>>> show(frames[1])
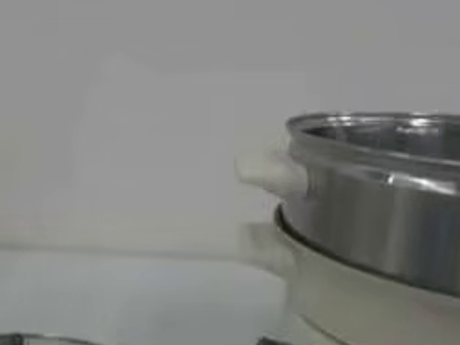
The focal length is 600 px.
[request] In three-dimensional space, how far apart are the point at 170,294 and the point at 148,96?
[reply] 25.1 centimetres
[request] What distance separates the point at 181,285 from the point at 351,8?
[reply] 38.7 centimetres
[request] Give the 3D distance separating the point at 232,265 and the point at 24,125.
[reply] 32.0 centimetres
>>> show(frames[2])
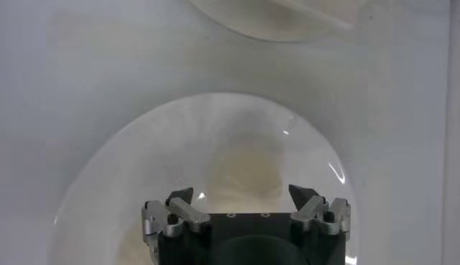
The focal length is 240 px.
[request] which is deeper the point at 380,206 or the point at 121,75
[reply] The point at 380,206
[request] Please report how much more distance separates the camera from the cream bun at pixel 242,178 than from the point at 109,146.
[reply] 5.4 centimetres
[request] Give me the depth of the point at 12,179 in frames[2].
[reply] 20.7 centimetres
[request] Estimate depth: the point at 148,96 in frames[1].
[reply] 75.5 centimetres
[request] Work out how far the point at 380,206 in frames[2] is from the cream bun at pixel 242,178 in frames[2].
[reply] 20.2 centimetres
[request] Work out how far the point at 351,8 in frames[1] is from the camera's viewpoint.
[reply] 76.2 centimetres
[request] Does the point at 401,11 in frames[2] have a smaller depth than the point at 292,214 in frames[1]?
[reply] Yes
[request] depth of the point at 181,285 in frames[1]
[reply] 69.2 centimetres
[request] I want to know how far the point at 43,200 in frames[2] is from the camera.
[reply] 21.2 centimetres
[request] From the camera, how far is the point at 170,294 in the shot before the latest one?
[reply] 66.8 centimetres
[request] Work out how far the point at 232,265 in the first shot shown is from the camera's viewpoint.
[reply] 76.1 centimetres
